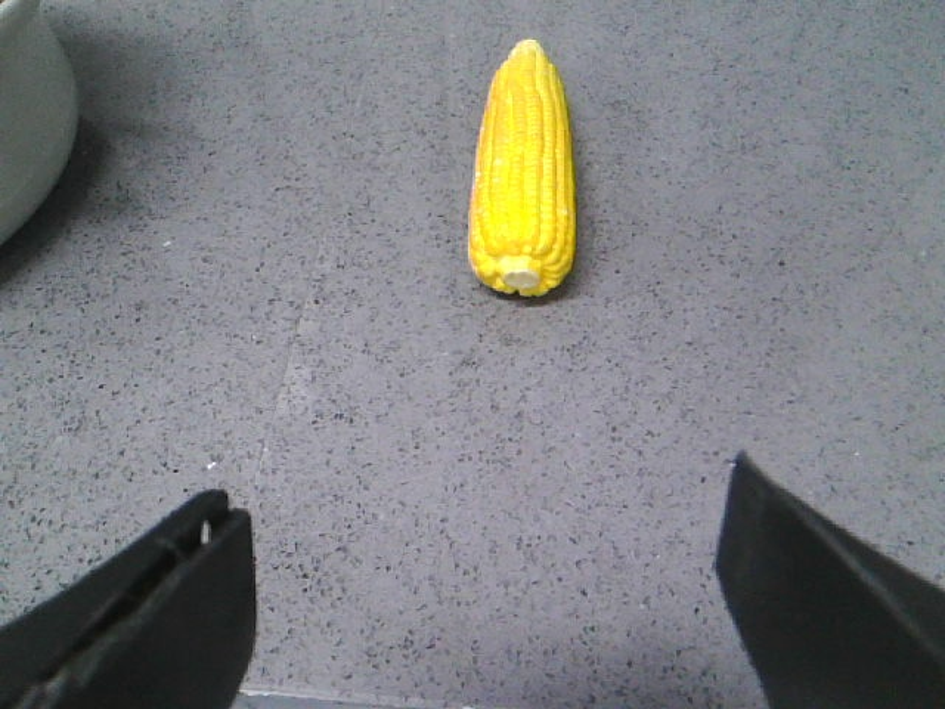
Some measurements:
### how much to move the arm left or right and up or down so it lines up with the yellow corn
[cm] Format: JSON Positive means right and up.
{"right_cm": 2.1, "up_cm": 1.8}

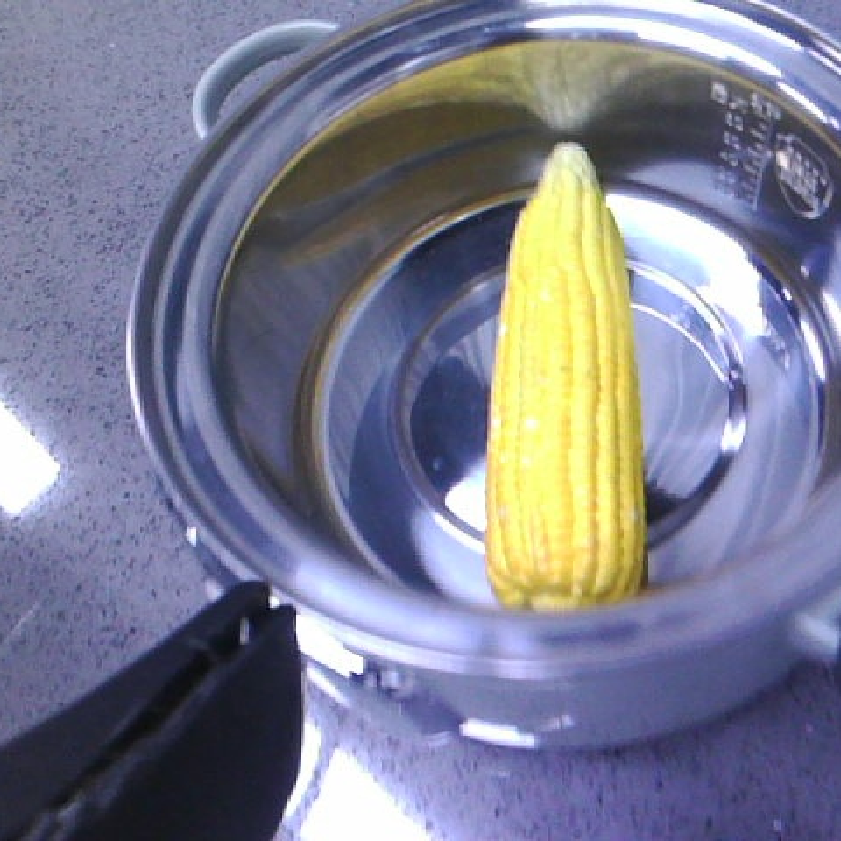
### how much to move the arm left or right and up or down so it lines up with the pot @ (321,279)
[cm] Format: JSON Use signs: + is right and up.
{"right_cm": -8.5, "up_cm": 0.3}

